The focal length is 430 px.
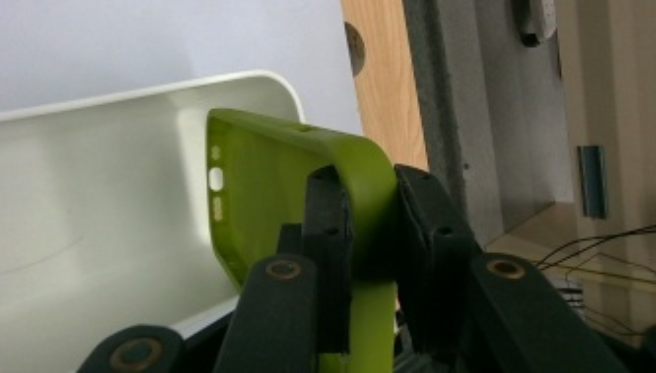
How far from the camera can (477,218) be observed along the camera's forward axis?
4.919ft

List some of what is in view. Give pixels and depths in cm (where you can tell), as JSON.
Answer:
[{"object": "phone case", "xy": [259, 196]}, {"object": "bin", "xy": [62, 235], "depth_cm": 22.7}]

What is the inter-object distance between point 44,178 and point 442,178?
127.1 centimetres

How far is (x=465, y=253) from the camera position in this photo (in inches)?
2.97

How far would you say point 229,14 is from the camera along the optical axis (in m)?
0.28

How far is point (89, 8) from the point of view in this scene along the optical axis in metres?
0.23

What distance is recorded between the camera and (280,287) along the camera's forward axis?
6.7cm

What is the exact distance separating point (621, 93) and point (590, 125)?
11.1 centimetres

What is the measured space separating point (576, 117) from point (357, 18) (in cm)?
105.7

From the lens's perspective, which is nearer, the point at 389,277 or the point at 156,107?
the point at 389,277

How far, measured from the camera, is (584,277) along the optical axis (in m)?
1.26

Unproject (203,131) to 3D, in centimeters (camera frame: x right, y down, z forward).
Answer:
(-7.9, -3.5, 27.1)

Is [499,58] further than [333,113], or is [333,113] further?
[499,58]

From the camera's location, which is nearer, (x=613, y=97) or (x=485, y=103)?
(x=613, y=97)

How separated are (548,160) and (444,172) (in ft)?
2.27

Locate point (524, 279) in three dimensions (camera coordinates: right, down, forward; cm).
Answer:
(3.1, 1.5, 6.8)

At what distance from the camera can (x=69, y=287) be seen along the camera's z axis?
0.23 meters

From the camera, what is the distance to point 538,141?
5.722ft
